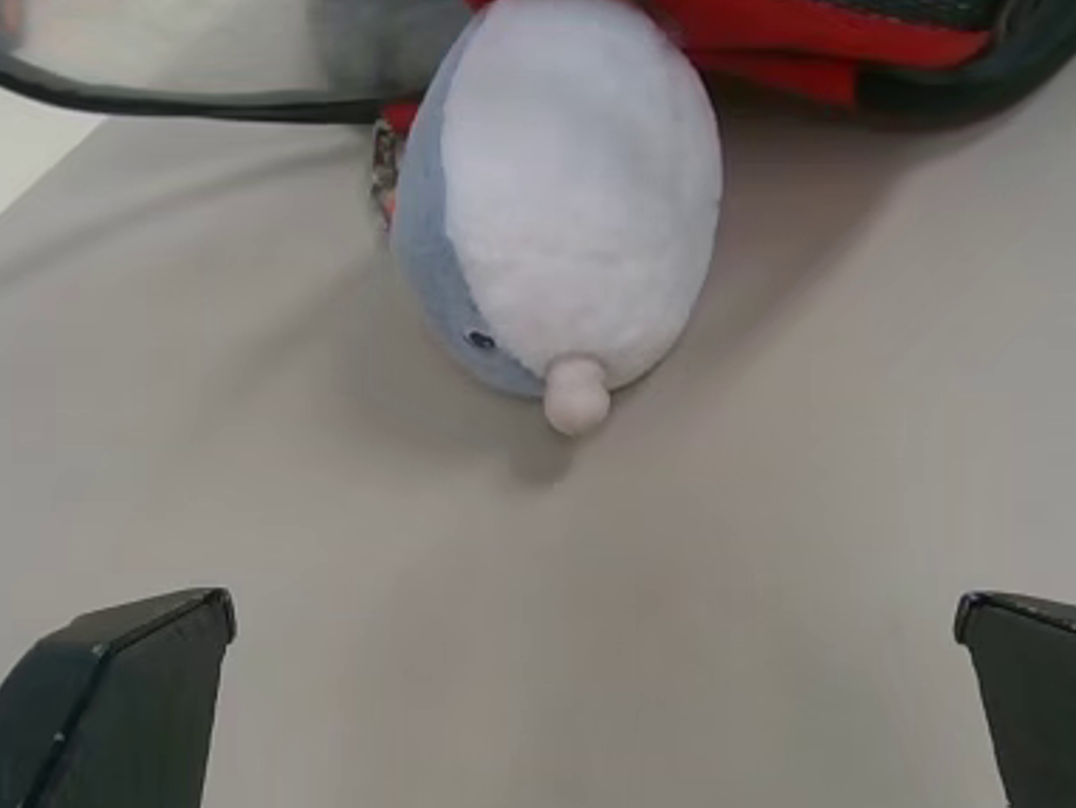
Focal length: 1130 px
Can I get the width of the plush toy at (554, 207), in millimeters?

Around 67 millimeters.

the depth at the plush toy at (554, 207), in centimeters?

Around 20.7 centimeters.

